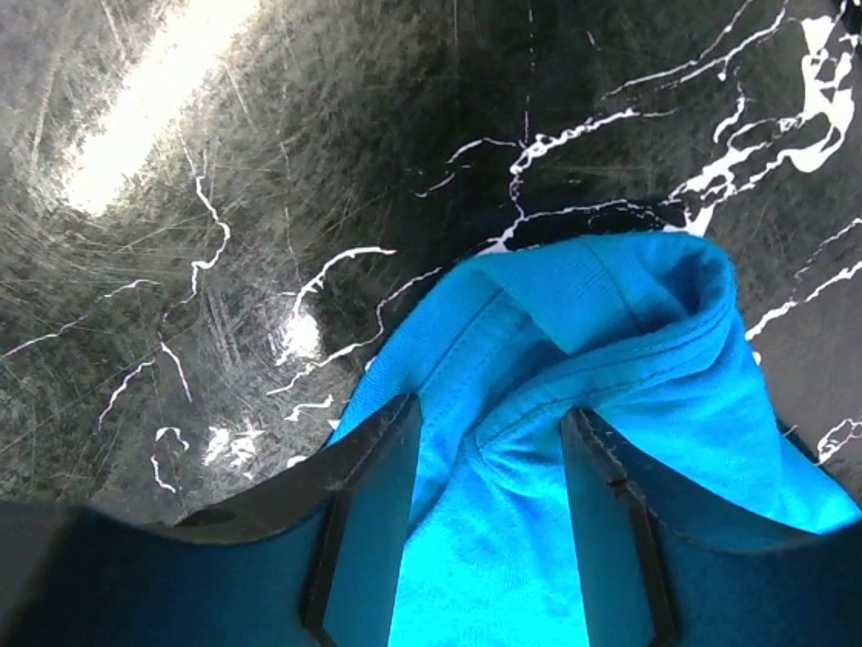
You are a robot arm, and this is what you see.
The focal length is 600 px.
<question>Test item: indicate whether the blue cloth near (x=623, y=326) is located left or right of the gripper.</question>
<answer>right</answer>
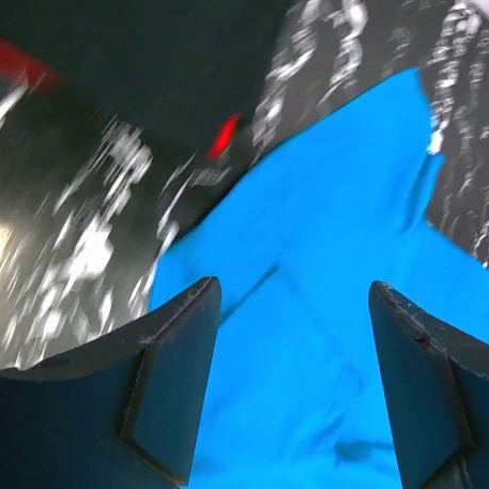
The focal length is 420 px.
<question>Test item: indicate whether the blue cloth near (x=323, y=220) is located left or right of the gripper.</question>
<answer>right</answer>
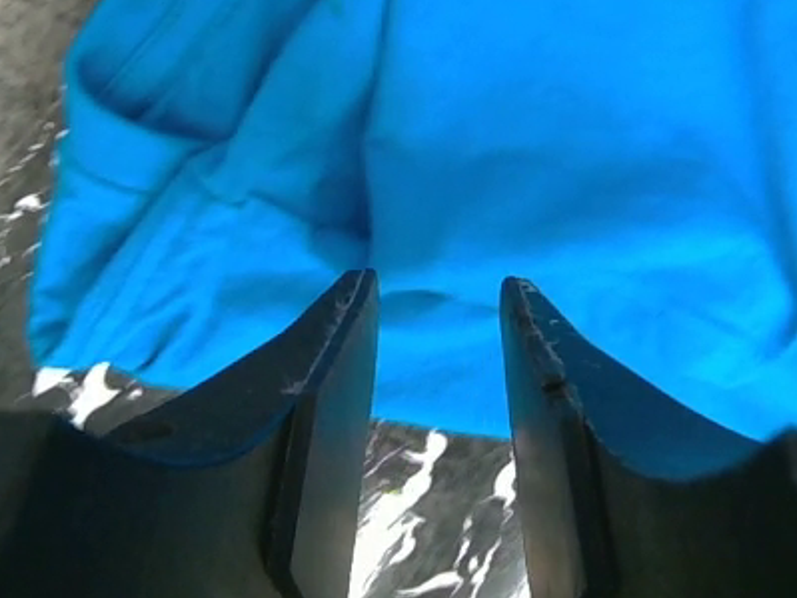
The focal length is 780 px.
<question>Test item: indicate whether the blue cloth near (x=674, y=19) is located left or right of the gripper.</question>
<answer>right</answer>
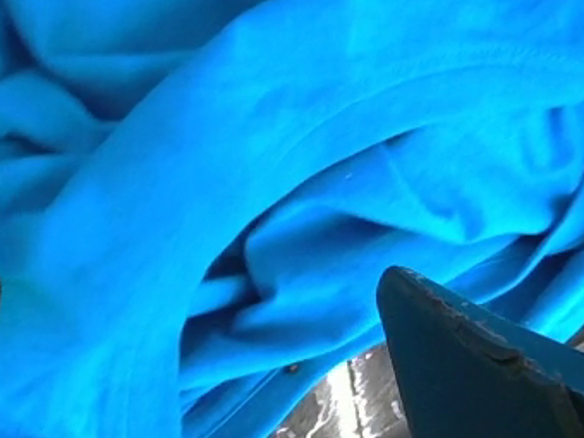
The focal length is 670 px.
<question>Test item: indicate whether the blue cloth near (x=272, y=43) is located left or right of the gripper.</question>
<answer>right</answer>
